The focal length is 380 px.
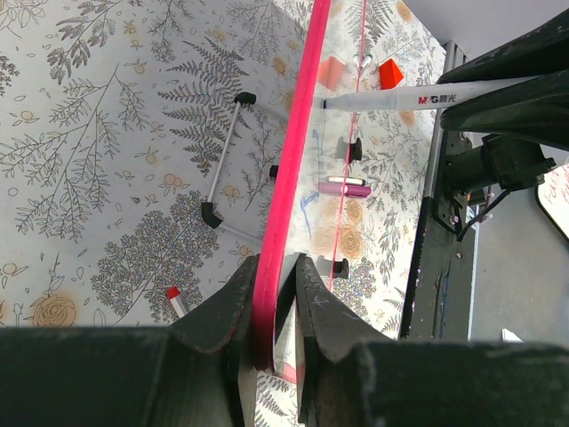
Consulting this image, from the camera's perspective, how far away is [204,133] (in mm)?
378

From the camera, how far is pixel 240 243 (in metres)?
0.370

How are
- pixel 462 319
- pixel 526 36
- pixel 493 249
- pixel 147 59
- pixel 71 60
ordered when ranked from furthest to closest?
pixel 493 249
pixel 462 319
pixel 147 59
pixel 71 60
pixel 526 36

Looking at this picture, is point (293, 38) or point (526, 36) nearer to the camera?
point (526, 36)

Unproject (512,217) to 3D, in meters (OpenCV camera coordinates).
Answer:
(0.431, 0.008, 0.720)

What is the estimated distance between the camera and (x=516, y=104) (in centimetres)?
14.7

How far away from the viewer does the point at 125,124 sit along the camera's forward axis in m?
0.333

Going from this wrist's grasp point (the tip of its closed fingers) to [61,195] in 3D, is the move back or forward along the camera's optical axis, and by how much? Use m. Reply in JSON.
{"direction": "forward", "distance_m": 0.141}

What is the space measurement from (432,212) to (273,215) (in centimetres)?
50.8

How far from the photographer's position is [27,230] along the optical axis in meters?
0.271

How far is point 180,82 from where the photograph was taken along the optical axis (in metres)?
0.376

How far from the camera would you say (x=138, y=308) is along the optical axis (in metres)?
0.302

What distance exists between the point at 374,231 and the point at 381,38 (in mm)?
330

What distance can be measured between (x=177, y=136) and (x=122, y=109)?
0.052 m

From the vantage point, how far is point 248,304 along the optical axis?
3.83 inches

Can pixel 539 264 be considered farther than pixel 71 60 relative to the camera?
Yes

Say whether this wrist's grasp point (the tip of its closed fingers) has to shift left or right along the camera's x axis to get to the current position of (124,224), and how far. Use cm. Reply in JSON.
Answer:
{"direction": "left", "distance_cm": 12.8}

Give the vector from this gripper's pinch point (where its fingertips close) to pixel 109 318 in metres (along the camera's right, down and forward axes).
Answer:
(-0.130, 0.059, 0.139)

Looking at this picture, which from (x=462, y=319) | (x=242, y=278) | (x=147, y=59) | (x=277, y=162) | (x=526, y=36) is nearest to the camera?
(x=242, y=278)

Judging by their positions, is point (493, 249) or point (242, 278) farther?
point (493, 249)

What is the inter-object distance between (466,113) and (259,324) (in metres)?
0.124

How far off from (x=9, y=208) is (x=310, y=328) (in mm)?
277

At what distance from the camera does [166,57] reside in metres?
0.373

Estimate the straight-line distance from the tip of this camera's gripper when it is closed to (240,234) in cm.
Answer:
22.7

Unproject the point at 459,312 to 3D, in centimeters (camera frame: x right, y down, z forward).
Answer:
(25.1, 14.3, 54.7)

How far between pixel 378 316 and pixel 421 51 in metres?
0.486

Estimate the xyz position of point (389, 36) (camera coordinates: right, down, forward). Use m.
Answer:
(0.173, -0.290, 0.629)
